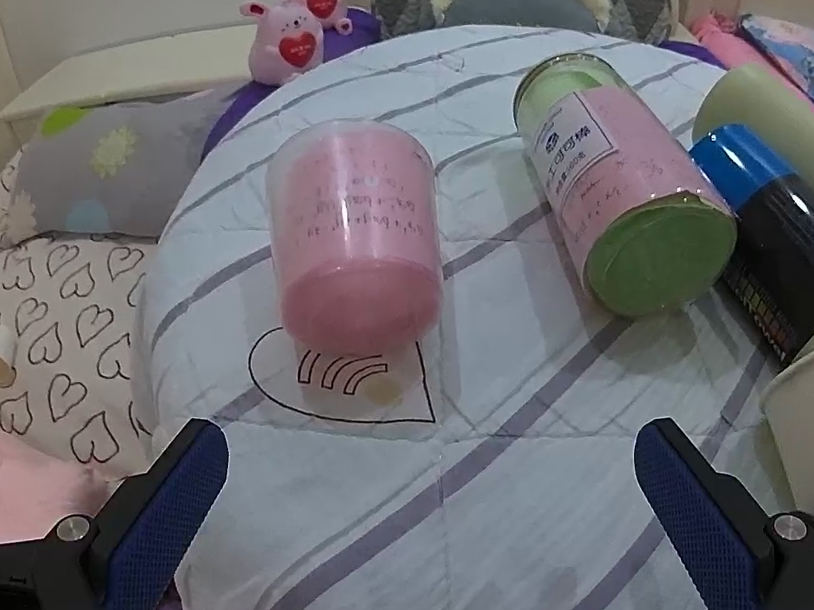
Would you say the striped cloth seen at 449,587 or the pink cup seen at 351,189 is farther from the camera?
the pink cup
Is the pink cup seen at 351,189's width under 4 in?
yep
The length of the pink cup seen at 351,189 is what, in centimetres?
approx. 8.5 cm
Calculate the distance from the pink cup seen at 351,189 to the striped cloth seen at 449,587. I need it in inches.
approx. 5.0 in
